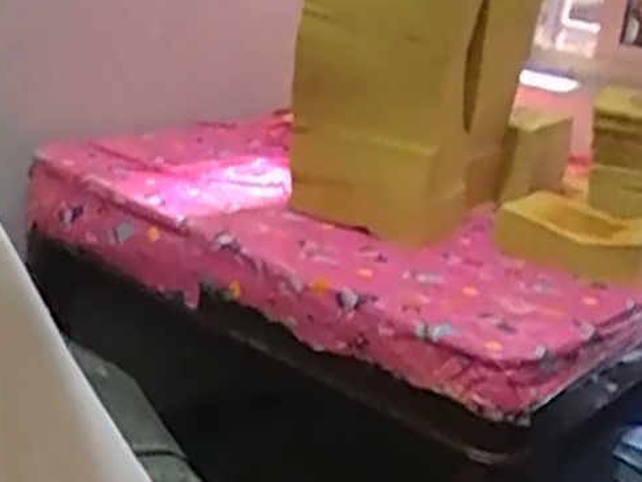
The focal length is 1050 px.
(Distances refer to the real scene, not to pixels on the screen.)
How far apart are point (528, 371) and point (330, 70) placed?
21.66 inches

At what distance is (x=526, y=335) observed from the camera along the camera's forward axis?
4.421 ft

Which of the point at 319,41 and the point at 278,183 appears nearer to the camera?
the point at 319,41

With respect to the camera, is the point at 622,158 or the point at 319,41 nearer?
the point at 319,41

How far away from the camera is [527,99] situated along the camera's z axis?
75.09 inches

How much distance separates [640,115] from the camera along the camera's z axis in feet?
6.014

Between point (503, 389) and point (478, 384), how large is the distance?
31 mm

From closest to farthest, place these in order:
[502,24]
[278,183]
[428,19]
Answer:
[428,19] → [502,24] → [278,183]

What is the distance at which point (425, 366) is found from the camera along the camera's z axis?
132.4 cm

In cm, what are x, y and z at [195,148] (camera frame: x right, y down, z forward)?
(-24.7, -18.1, 206.8)

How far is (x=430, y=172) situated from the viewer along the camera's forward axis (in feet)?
5.394

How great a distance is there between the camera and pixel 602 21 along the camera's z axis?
2211 millimetres

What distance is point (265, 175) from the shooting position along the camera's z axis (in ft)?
6.340

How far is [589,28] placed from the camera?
225.2 centimetres

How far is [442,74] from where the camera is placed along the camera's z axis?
156.9 centimetres

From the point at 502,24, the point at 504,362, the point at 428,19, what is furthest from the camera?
the point at 502,24

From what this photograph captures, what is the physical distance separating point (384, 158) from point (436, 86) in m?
0.132

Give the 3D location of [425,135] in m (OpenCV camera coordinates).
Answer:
(0.159, -0.160, 1.587)

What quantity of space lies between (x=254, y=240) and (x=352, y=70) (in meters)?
0.291

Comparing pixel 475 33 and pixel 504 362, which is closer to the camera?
pixel 504 362

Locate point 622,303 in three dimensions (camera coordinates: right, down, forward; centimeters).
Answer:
(43.6, 9.1, 150.5)

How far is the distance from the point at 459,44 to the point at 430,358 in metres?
0.515

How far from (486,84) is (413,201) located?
261mm
